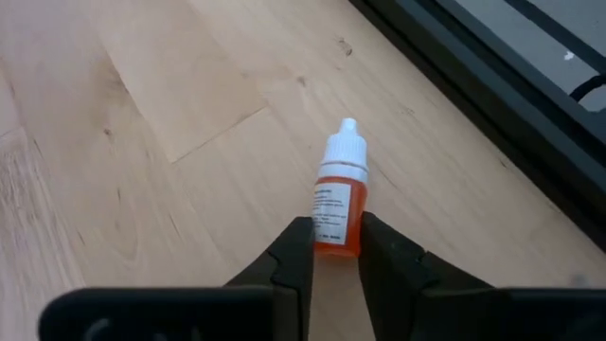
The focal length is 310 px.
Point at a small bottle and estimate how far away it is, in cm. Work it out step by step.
Position in the image: (339, 190)
Endpoints: (316, 183), (367, 189)
Size in the image = √((367 - 316)² + (189 - 183)²) = 51 px
Actual size ≈ 1.7 cm
Depth = focal length · actual size / size in the image = 310 · 1.7 / 51 = 10.3 cm
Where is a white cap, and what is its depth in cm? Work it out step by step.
Position in the image: (346, 146)
Endpoints: (326, 147), (365, 148)
Size in the image = √((365 - 326)² + (148 - 147)²) = 39 px
Actual size ≈ 1.4 cm
Depth = focal length · actual size / size in the image = 310 · 1.4 / 39 = 11.1 cm
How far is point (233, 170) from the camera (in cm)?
12.0
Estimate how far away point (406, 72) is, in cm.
13.0
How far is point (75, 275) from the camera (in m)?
0.110
